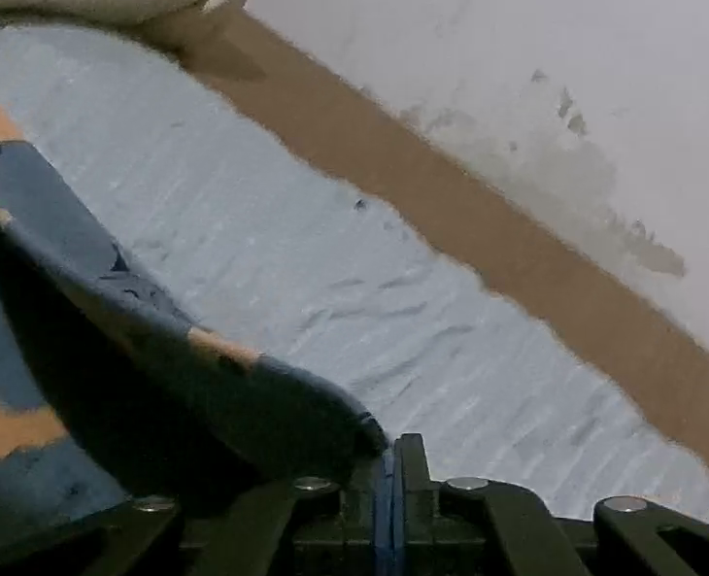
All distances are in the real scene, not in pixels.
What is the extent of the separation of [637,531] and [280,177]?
0.624 metres

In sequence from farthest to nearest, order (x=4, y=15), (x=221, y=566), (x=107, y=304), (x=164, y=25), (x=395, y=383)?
(x=164, y=25)
(x=4, y=15)
(x=395, y=383)
(x=107, y=304)
(x=221, y=566)

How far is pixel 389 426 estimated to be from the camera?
405mm

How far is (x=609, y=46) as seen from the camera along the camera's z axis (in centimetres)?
134.8

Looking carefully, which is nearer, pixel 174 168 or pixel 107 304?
pixel 107 304

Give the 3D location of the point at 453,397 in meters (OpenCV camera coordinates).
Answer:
(0.063, 0.070, 0.461)

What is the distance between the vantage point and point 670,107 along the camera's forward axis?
1.293 meters

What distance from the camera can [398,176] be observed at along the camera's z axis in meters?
1.160

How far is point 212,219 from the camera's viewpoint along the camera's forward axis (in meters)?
0.529

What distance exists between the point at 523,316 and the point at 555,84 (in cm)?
92.5

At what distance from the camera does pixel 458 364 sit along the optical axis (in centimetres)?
50.5

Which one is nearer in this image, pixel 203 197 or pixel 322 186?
pixel 203 197

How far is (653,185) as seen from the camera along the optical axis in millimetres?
1328

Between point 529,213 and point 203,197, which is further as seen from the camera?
point 529,213

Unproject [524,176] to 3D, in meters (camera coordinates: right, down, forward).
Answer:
(0.353, -0.231, 1.473)

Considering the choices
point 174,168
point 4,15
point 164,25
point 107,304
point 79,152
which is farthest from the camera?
point 164,25

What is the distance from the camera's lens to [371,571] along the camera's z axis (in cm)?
9.7

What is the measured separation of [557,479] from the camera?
42.5 centimetres

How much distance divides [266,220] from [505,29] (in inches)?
43.02

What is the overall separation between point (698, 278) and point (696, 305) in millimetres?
53

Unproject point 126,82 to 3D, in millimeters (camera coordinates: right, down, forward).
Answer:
(-235, -209, 701)

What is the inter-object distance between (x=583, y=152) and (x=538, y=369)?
96.5cm

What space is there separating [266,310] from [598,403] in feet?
0.900
